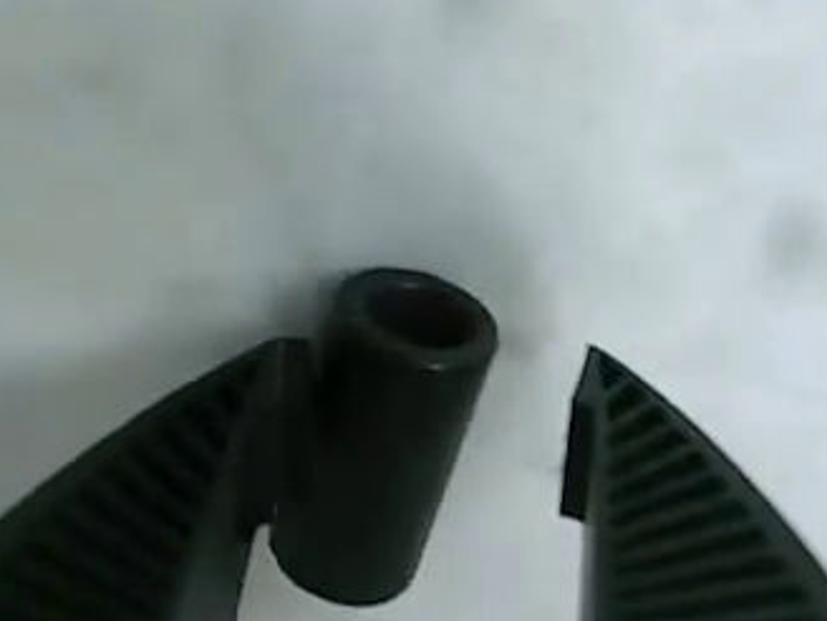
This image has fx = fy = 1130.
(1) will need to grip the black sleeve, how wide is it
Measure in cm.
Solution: 1.6 centimeters.
